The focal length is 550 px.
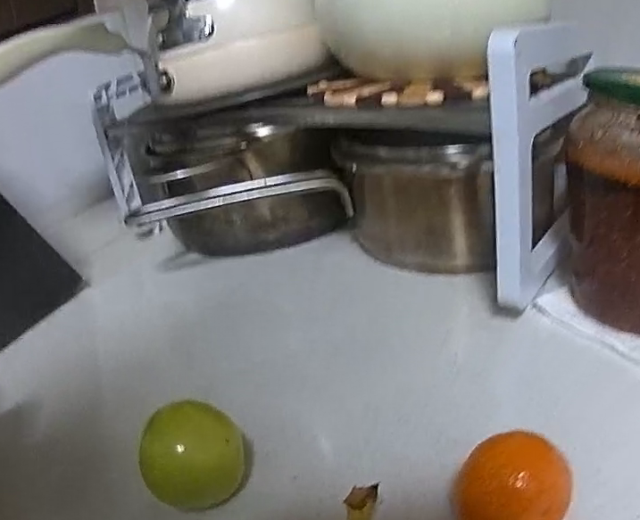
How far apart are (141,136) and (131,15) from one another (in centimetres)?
16.5

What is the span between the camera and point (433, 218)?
0.358 metres

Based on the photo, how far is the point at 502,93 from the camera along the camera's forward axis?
247mm

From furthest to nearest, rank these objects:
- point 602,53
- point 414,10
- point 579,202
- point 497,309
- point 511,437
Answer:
1. point 602,53
2. point 497,309
3. point 414,10
4. point 579,202
5. point 511,437

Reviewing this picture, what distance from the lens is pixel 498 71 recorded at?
24.2 centimetres

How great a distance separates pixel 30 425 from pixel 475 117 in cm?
32.4

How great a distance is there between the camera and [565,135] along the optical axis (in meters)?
0.286

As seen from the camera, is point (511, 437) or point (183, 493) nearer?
point (511, 437)

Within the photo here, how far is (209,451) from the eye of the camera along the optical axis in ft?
0.706

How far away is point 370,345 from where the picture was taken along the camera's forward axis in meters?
0.320

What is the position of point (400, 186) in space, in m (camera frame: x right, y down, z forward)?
(0.051, -0.049, 0.355)

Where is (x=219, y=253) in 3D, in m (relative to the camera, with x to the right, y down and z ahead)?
(-0.086, -0.007, 0.469)

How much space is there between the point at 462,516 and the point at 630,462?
0.092m

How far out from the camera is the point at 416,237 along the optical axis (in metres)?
0.372

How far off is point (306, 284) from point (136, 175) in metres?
0.236

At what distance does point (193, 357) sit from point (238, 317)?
0.047 metres

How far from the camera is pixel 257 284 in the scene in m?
0.414

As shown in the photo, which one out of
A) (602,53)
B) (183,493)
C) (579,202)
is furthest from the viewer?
(602,53)

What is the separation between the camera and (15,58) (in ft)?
1.102

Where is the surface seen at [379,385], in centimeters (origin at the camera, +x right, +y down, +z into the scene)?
(3.2, 6.7, 28.6)

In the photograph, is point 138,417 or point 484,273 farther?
point 484,273

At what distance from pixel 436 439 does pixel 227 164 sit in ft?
0.889

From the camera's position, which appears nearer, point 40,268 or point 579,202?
point 579,202
